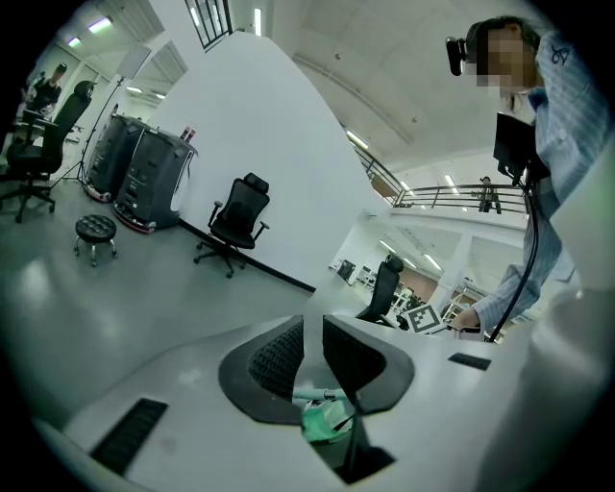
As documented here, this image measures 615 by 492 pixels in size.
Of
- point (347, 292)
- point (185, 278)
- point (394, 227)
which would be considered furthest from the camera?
point (394, 227)

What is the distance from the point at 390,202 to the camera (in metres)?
4.31

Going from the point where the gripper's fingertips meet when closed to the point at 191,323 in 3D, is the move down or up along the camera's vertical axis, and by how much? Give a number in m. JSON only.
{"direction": "down", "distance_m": 0.472}

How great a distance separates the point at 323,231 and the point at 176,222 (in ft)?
7.26

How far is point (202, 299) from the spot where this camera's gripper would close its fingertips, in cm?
131.1

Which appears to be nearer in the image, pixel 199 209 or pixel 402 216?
pixel 199 209

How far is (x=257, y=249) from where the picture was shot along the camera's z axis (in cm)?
208.4

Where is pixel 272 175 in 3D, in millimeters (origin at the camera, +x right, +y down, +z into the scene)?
(-518, -983, 1876)

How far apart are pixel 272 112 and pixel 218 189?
1348 mm

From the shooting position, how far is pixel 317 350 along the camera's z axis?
3.904ft

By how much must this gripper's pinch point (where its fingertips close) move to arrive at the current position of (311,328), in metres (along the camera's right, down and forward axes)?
(0.017, 0.864, 1.375)

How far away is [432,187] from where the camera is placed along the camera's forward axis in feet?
10.52

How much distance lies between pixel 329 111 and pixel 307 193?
1403 mm

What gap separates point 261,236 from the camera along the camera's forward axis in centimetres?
205.7

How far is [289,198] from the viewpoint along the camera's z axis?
201.6 cm

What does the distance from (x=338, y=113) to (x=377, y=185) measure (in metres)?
4.11

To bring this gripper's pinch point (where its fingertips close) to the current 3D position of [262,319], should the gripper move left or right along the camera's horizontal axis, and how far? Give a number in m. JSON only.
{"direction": "left", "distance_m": 0.441}

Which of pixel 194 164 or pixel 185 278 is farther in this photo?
pixel 194 164

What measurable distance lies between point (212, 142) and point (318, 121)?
5.123 feet

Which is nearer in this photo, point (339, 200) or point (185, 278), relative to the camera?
point (185, 278)

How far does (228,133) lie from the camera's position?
155.3 cm

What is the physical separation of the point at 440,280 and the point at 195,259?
12.017 feet

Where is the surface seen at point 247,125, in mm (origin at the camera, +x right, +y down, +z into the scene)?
(-866, -1681, 1590)

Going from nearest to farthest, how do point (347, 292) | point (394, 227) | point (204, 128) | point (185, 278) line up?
point (185, 278) → point (204, 128) → point (347, 292) → point (394, 227)

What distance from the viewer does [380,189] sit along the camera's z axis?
13.786ft

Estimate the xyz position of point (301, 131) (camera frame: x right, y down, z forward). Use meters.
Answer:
(-0.121, -1.669, 1.789)

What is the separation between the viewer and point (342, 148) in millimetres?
1996
